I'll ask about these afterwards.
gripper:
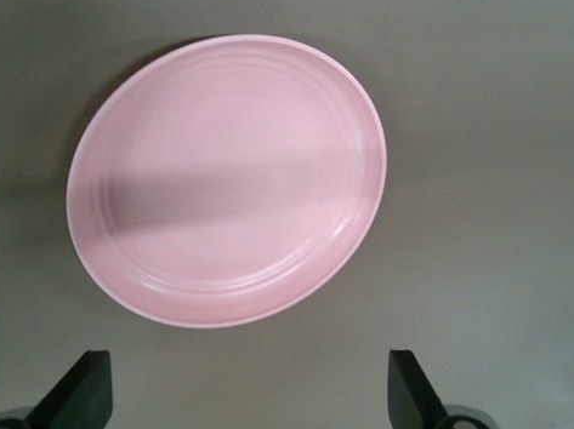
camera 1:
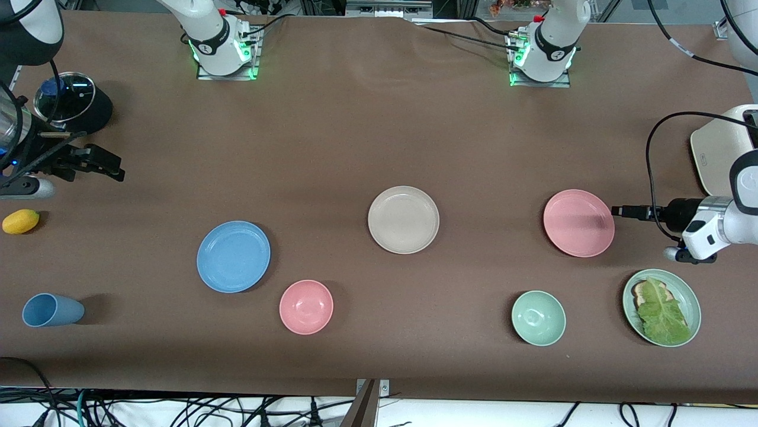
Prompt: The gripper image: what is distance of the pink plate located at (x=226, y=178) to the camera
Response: 30.1 centimeters

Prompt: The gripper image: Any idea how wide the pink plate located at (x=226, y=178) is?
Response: 19.4 centimeters

